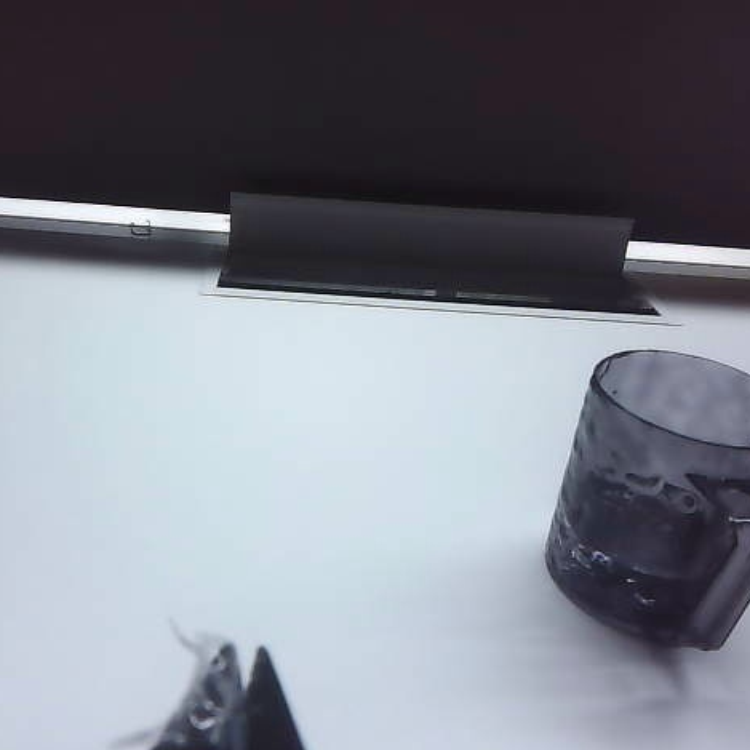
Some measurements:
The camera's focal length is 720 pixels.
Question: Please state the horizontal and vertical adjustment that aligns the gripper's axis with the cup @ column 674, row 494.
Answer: Move the gripper 14.2 centimetres right and 8.7 centimetres down.

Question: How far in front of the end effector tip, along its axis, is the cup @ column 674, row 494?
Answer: 15.4 centimetres more.

